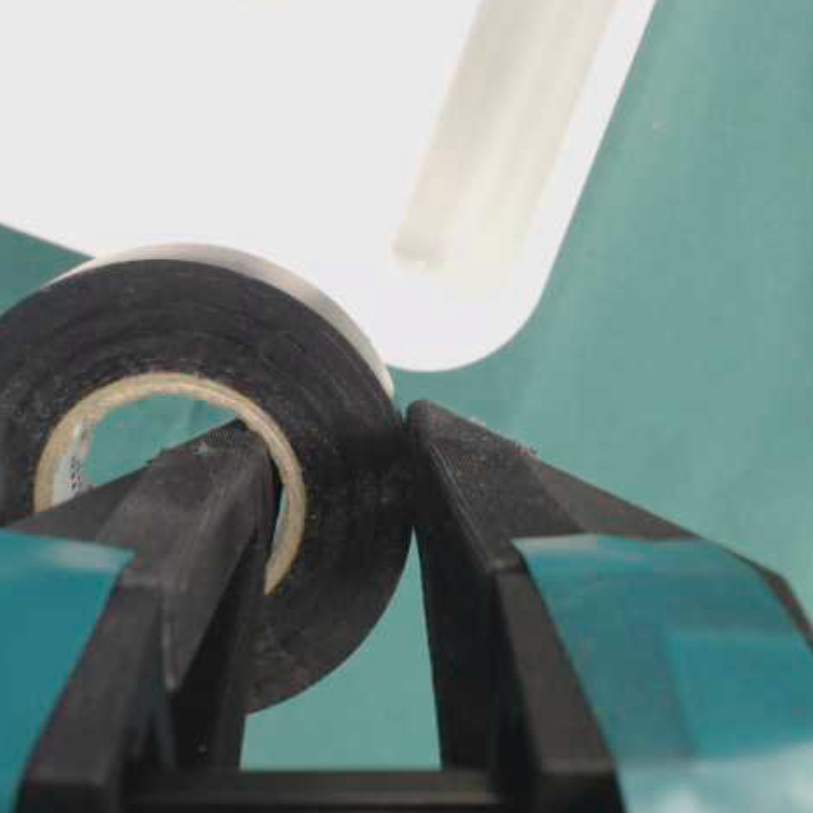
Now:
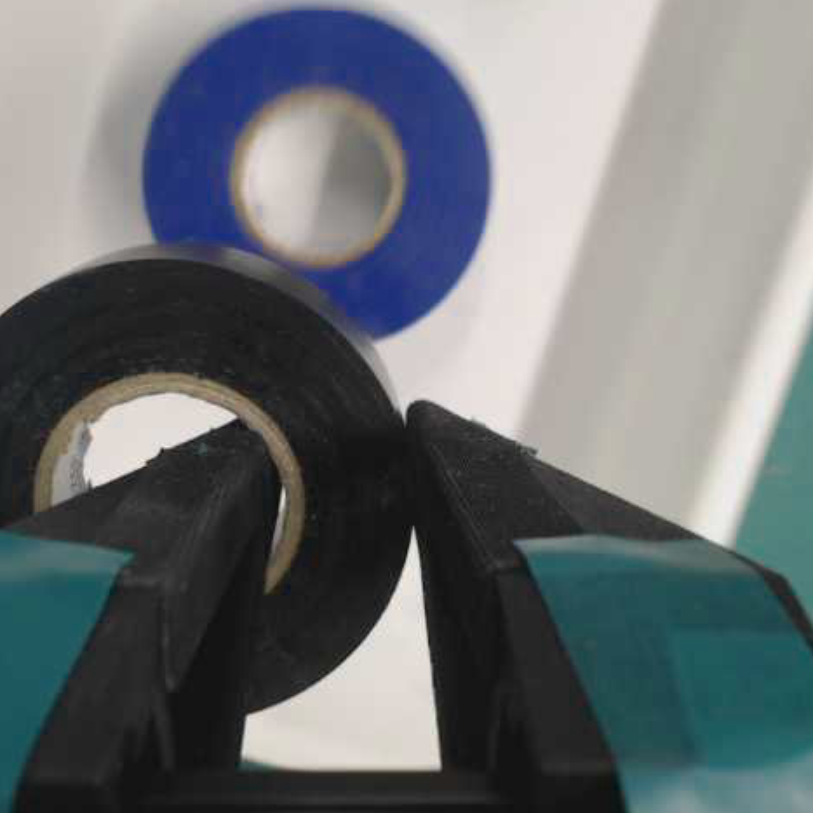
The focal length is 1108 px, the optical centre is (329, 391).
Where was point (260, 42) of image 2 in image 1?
out of view
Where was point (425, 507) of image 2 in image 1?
on the gripper
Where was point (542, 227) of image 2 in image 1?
out of view
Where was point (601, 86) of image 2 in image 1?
out of view
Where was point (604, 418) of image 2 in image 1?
[522, 69]
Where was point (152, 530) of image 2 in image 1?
on the gripper
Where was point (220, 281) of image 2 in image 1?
moved
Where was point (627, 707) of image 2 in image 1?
on the gripper
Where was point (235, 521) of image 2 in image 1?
on the gripper
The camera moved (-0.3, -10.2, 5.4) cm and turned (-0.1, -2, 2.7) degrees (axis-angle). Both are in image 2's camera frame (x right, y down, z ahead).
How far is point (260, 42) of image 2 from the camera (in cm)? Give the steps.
Same point in image 1: out of view, so can't triangulate
Depth by eye ≈ 23.3 cm
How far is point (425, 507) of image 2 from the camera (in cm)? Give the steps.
Same point in image 1: it moves with the camera, so can't triangulate
Depth by eye ≈ 13.1 cm
